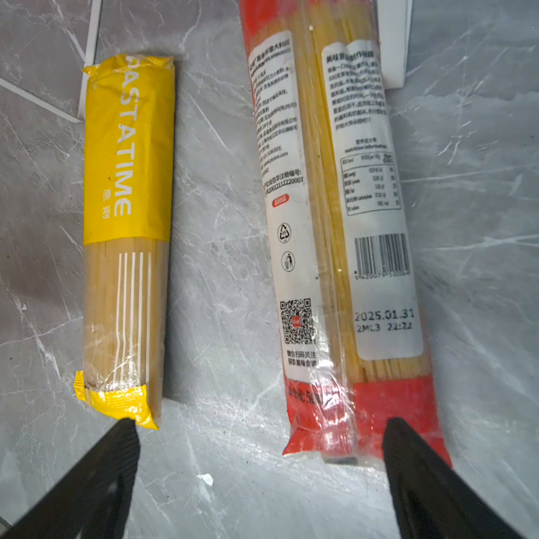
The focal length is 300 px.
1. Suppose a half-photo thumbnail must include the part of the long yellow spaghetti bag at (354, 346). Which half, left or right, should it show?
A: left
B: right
B
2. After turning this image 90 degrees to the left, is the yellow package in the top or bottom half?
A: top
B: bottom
B
